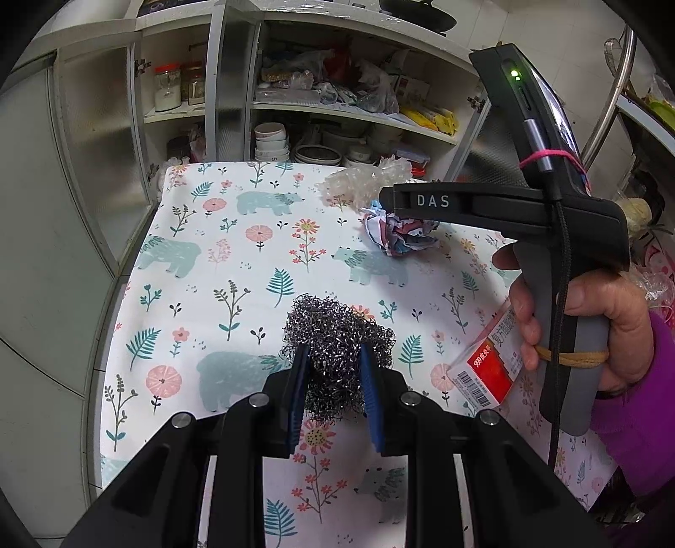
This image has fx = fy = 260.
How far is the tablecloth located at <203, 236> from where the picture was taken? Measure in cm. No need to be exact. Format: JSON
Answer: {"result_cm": 19}
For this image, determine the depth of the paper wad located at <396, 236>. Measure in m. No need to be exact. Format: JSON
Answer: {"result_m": 0.20}
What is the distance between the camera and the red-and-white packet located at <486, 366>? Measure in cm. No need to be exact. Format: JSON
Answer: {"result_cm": 15}
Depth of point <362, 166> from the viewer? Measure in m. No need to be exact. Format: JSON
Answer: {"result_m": 0.23}
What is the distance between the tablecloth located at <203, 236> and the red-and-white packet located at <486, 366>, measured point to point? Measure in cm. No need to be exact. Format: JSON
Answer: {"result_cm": 23}
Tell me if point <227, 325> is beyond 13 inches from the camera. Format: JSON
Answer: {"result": false}
